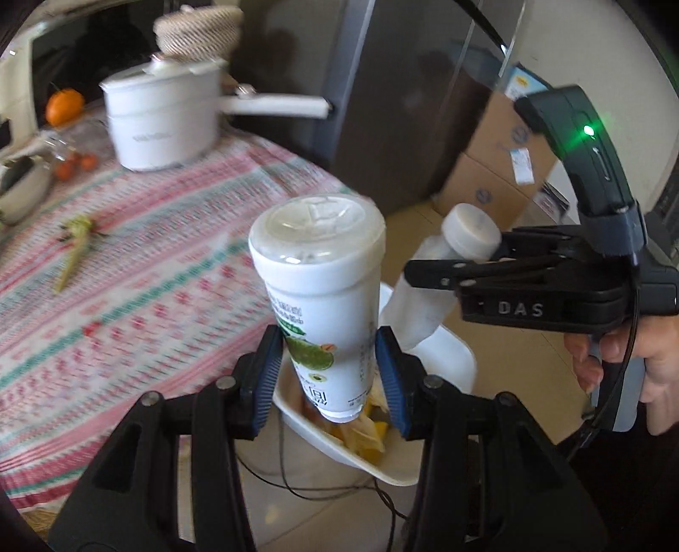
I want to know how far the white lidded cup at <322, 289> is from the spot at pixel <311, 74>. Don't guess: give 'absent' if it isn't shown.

0.552 meters

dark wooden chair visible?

no

